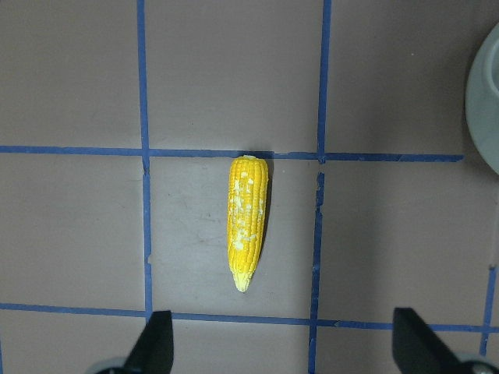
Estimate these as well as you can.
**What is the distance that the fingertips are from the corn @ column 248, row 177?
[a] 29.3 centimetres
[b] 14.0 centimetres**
a

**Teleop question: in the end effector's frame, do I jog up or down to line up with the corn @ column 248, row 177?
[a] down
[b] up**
b

